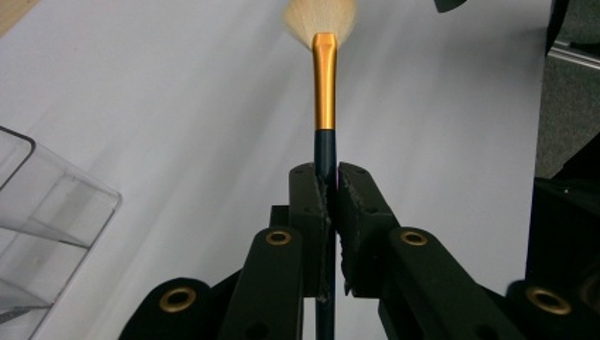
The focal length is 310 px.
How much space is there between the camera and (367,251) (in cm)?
7.4

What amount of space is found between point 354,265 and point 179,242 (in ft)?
0.58

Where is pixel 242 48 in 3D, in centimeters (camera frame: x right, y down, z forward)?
(-5.3, -11.5, 29.2)

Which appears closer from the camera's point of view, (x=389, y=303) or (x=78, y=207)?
(x=389, y=303)

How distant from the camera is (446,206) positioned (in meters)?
0.23

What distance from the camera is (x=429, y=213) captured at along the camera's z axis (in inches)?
8.98

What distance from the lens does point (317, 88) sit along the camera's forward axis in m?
0.09

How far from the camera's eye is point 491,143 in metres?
0.25

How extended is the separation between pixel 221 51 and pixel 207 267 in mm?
197

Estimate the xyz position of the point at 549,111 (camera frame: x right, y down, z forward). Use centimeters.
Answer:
(84.1, -19.5, 101.7)

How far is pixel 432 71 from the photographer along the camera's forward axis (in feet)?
0.92

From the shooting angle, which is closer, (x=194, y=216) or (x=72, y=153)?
(x=194, y=216)

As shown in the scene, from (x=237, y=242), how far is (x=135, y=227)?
7.7cm

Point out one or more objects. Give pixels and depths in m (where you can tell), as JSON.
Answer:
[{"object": "makeup brush", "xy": [324, 91], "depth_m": 0.090}, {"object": "clear plastic organizer", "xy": [43, 227]}]

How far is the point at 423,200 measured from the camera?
232mm

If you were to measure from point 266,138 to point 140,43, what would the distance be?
0.17 metres

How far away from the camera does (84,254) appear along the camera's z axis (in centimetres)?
21.3

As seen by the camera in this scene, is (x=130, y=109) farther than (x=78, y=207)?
Yes
